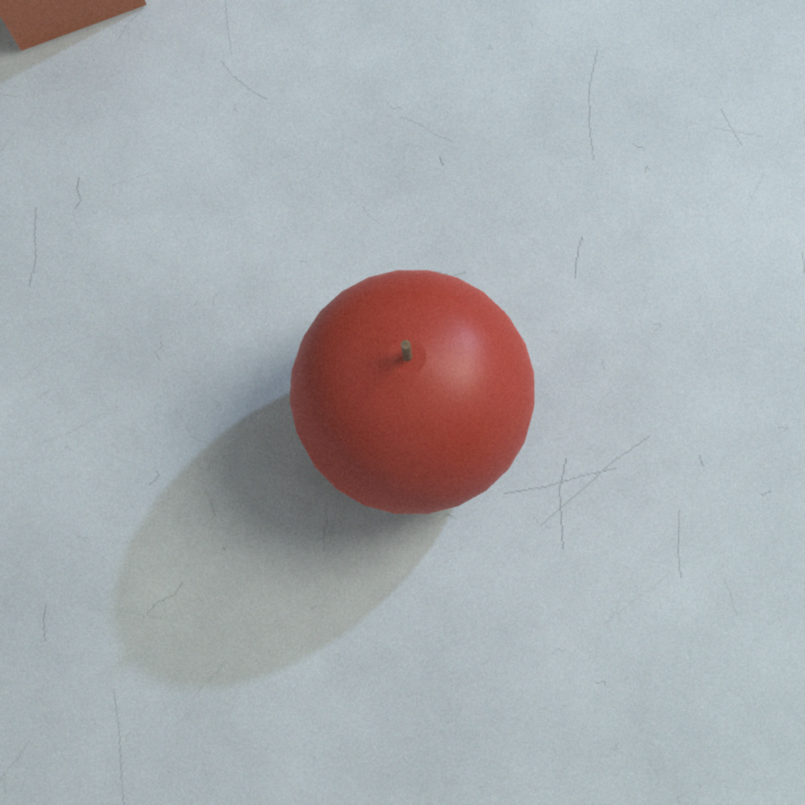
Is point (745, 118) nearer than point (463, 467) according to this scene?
No

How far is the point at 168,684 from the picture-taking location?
1.250 feet

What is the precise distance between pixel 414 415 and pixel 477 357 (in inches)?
0.94

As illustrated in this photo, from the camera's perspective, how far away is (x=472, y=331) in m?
0.344

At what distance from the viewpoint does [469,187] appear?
422 millimetres

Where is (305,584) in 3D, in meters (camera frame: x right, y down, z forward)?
(-0.029, 0.055, 0.388)

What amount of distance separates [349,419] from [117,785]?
13.2 centimetres

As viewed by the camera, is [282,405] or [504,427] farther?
[282,405]

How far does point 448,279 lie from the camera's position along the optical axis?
35.7 centimetres

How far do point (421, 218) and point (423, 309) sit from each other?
8.4 centimetres

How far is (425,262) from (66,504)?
13.7 centimetres

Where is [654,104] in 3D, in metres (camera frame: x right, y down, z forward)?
(0.084, -0.100, 0.427)

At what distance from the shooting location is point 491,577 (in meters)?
0.385

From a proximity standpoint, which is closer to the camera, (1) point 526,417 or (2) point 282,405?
(1) point 526,417

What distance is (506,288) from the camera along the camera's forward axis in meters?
0.411

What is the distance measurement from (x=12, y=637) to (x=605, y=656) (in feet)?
0.586

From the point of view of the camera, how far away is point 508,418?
0.347m

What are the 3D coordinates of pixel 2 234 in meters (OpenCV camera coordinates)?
(-0.133, -0.056, 0.425)

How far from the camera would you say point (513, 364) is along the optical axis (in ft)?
1.143

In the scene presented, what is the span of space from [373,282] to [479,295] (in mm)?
30

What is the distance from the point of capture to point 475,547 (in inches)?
15.28
